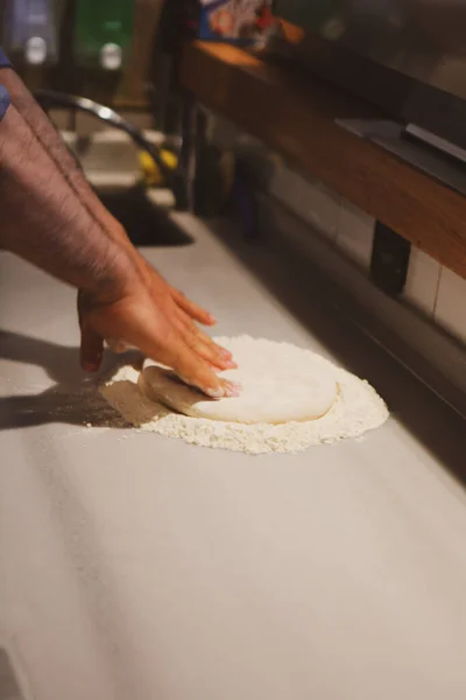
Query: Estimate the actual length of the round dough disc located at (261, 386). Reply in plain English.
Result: I'd say 20 centimeters.
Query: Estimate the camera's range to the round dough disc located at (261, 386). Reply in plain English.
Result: Maybe 144 centimeters.
